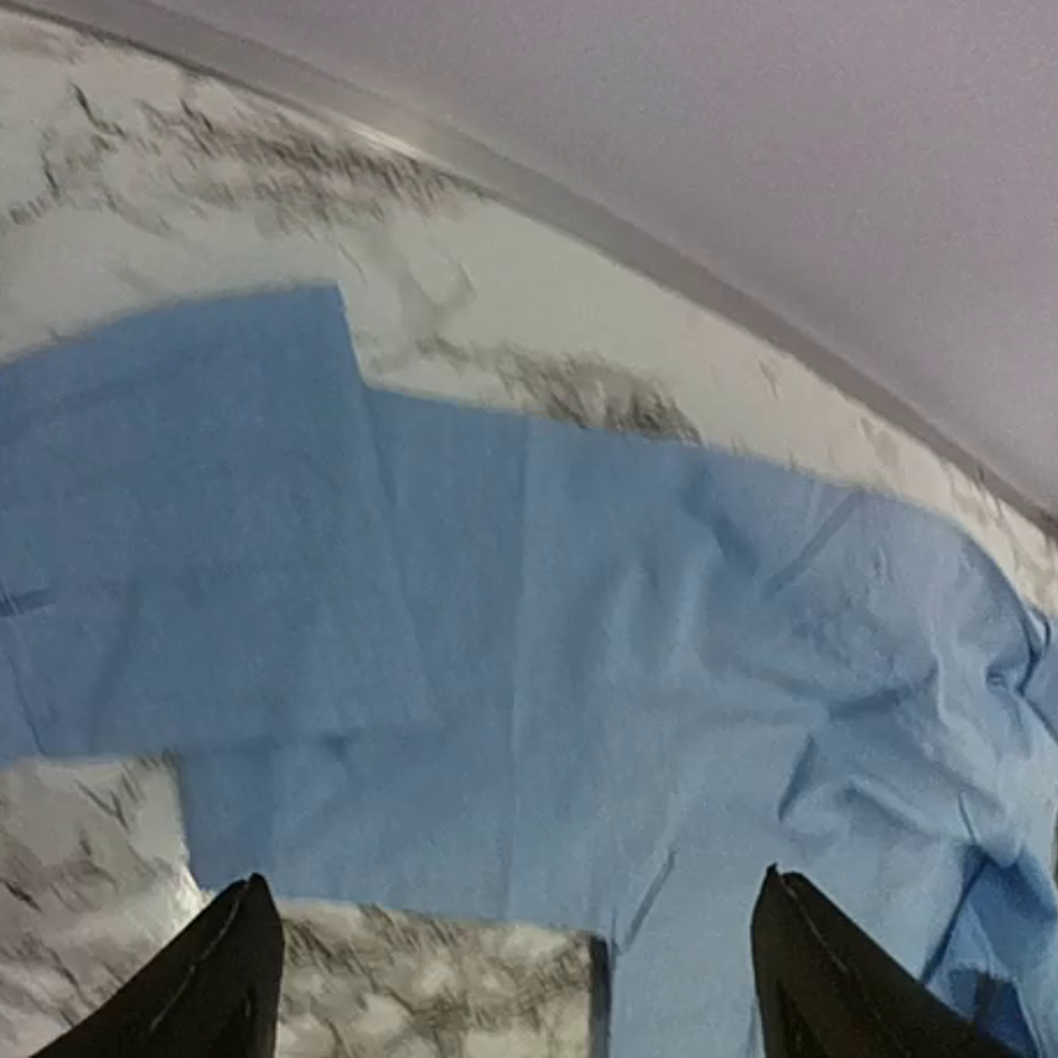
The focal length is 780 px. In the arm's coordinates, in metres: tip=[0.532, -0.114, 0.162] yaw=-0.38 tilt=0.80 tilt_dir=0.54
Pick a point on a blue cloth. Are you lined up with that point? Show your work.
Blue cloth: pixel (704, 670)
Going straight down, the gripper lands at: (253, 772)
Error right in the picture ≈ 0.188 m
Error up in the picture ≈ 0.027 m
Picture right, in the arm's axes = (cos(yaw), sin(yaw)) = (cos(-0.38), sin(-0.38)) = (0.929, -0.371)
Picture up, in the arm's axes = (-sin(yaw), cos(yaw)) = (0.371, 0.929)
Move = error right × picture right + error up × picture up = 0.188 × (0.929, -0.371) + 0.027 × (0.371, 0.929) = (0.185, -0.045) m
Target = tip + move = (0.532, -0.114) + (0.185, -0.045) = (0.717, -0.159) m
Length of the move = √(0.185² + (-0.045)²) = 0.190 m
Lined up (within 0.02 m)? 0.190 ≥ 0.02, so no
